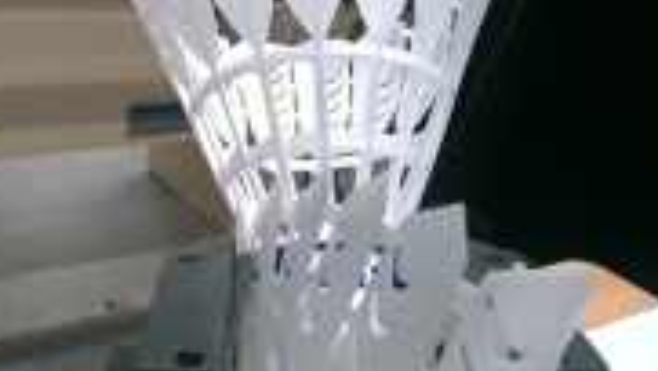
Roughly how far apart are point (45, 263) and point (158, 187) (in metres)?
0.49

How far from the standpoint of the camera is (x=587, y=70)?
1.54 m

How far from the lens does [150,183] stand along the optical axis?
2070mm

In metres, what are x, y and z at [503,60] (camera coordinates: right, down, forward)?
(0.302, -0.217, 1.451)

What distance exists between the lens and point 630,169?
1484 mm

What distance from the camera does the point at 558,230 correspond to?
1.63 m

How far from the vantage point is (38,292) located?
1514mm

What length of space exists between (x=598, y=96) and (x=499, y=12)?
265mm

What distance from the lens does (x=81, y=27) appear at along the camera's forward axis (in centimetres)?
133.5

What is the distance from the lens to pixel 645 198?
1.46 m

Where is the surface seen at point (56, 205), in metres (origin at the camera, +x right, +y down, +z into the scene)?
(-0.664, 0.048, 1.868)

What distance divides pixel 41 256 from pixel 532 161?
1.03 m

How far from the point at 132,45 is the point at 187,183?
25.52 inches

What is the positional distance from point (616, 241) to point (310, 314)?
5.009 ft

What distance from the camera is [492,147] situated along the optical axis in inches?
60.14

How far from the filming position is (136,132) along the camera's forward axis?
149.3 cm

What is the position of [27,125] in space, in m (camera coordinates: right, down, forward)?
(-0.528, -0.105, 1.347)
